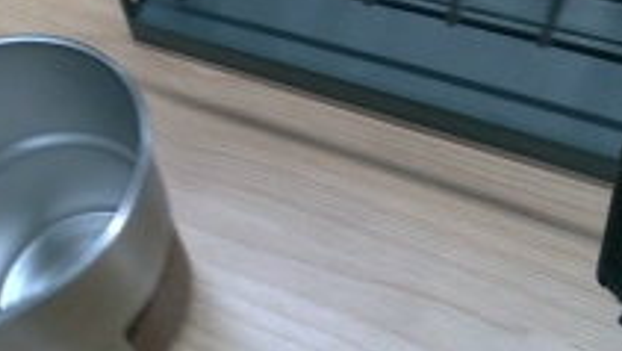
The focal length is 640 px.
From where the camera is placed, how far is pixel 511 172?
22.8 cm

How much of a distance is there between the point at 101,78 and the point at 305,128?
0.097m

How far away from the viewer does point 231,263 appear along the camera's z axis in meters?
0.213

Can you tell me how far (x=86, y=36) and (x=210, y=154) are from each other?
8.7cm

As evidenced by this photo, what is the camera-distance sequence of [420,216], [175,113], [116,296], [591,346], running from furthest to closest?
[175,113] > [420,216] > [591,346] > [116,296]

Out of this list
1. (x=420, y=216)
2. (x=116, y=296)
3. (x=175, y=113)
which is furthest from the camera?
(x=175, y=113)

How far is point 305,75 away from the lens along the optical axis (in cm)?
24.1

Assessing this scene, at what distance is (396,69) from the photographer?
23.3cm

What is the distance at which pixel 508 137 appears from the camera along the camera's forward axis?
0.741 ft

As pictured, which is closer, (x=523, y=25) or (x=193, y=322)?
(x=193, y=322)

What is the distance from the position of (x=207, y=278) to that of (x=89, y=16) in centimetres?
14.0

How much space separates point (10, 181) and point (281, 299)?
0.304 ft

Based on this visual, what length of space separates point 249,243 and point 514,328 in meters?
0.084

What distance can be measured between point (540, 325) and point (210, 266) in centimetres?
10.1

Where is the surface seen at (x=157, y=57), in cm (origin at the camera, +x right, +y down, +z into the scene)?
(-6.4, -4.9, 26.0)

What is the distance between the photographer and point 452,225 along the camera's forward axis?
0.717 ft

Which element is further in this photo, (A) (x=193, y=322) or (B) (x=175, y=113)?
(B) (x=175, y=113)

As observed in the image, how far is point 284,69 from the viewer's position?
0.243 metres

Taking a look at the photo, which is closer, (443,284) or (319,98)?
(443,284)

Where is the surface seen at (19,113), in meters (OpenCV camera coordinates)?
(-0.084, -0.018, 0.175)

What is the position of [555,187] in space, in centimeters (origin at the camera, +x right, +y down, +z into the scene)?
(8.0, 0.3, 22.5)

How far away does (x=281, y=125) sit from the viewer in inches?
9.48

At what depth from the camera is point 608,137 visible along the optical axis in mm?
217
